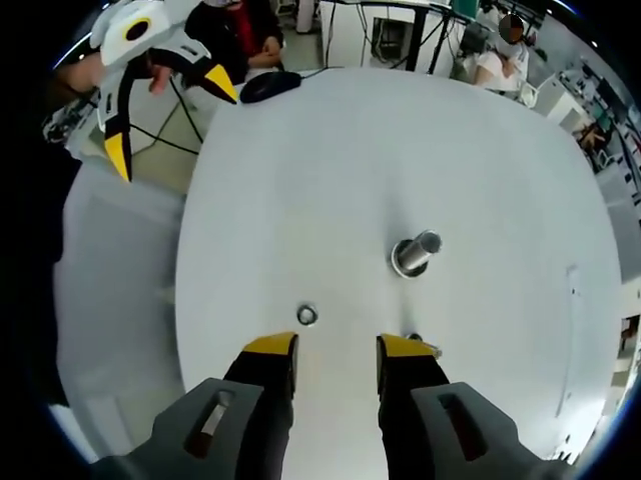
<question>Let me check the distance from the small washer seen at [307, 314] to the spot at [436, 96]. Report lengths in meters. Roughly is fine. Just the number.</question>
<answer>0.40</answer>
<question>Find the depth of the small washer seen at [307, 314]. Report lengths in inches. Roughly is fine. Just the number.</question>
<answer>7</answer>
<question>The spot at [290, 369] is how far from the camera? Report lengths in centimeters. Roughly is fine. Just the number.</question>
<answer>8</answer>
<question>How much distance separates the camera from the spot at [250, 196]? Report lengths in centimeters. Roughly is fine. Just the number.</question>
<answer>23</answer>
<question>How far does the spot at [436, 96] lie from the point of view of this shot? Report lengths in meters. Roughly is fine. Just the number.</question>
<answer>0.28</answer>
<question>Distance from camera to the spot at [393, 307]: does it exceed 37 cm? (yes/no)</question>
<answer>no</answer>
